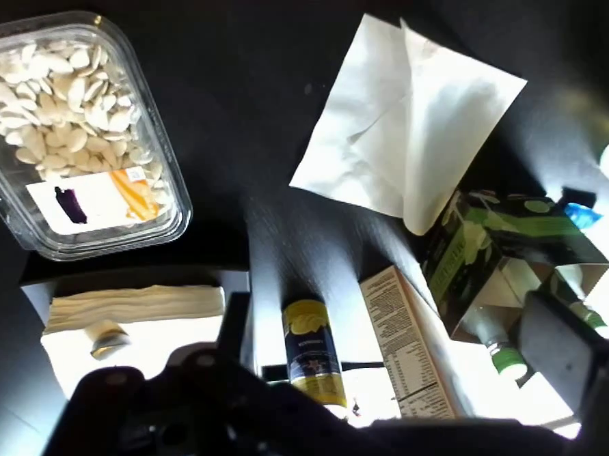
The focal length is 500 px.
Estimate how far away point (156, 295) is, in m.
0.488
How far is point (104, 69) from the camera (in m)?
0.342
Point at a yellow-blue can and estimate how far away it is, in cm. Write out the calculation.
Pixel: (311, 345)
Opposite edges: (287, 359), (335, 350)
Apparent size = √((335 - 287)² + (359 - 350)²) = 49 px
Real size ≈ 5.1 cm
Distance from the camera = focal length · real size / apparent size = 500 · 5.1 / 49 = 52.0 cm
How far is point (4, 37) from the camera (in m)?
0.321
